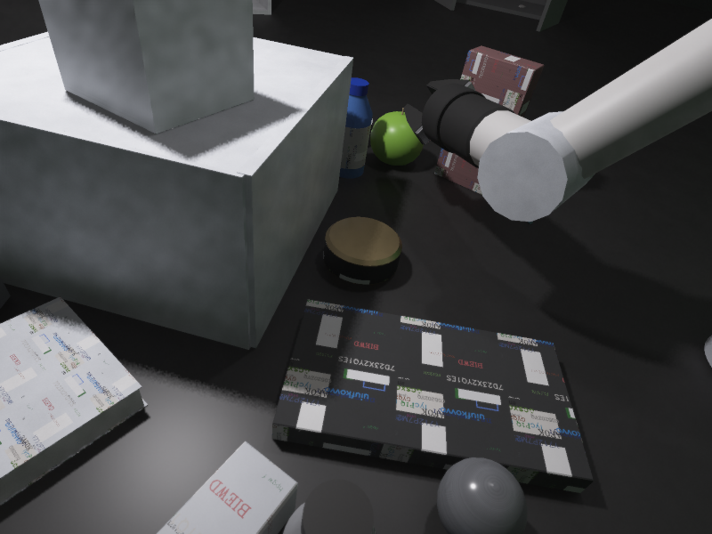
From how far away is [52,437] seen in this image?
0.942 feet

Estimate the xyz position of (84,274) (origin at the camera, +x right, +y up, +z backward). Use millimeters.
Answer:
(-231, -6, -375)

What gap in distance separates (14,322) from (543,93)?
1.130 meters

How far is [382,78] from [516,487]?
915 mm

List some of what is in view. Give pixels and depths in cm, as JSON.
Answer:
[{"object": "ball", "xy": [481, 499], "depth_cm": 26.5}, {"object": "box", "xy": [430, 395], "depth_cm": 35.3}, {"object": "bottle", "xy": [356, 130], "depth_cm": 59.2}, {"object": "can", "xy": [361, 250], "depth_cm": 46.1}]

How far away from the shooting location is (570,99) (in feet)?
3.500

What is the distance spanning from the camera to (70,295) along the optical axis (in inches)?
15.70

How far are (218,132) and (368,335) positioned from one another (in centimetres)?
20.6

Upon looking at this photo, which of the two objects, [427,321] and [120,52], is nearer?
[120,52]

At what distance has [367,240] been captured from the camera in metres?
0.475

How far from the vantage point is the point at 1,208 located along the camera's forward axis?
34.6cm

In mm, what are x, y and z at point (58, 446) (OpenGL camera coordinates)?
(-197, -119, -291)

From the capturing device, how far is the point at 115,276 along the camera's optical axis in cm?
36.8

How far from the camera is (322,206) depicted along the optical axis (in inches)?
20.96

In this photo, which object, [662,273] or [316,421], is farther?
[662,273]

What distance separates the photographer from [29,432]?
288mm

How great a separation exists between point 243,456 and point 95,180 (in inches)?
8.35

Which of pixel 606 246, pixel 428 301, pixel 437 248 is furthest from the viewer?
pixel 606 246
